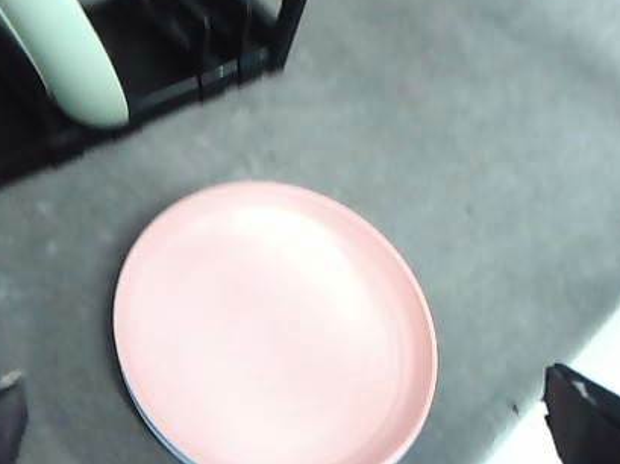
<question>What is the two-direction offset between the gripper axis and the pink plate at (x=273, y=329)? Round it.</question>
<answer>Left: 0.01 m, then down: 0.15 m.</answer>
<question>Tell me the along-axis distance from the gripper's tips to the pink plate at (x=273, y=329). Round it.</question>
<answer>About 0.28 m.</answer>
